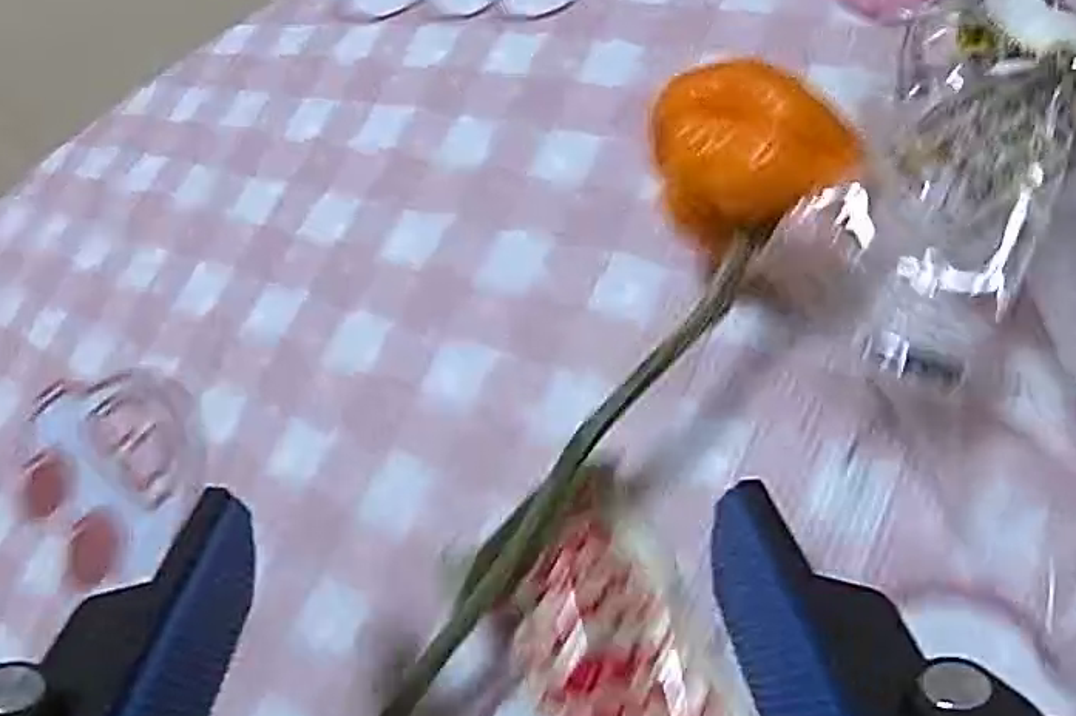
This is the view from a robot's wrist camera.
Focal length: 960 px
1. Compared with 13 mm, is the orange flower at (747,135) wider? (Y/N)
Y
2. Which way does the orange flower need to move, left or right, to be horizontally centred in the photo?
left
